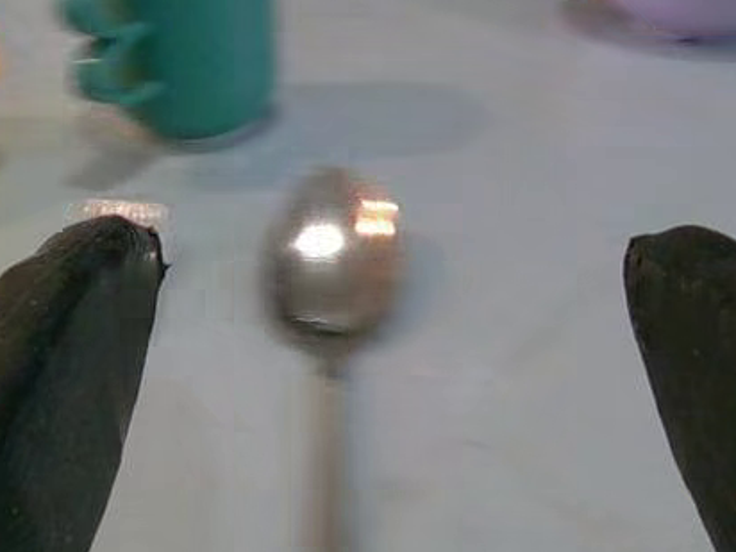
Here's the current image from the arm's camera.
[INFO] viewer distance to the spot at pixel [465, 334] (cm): 21.1
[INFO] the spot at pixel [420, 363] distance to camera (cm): 20.2
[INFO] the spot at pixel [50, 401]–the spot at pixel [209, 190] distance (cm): 22.0
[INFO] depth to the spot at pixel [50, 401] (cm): 6.7
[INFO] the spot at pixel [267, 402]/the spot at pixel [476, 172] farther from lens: spot at pixel [476, 172]
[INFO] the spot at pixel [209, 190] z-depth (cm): 27.9
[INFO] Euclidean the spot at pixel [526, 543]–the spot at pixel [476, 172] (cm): 16.4
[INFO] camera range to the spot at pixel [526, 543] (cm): 15.8
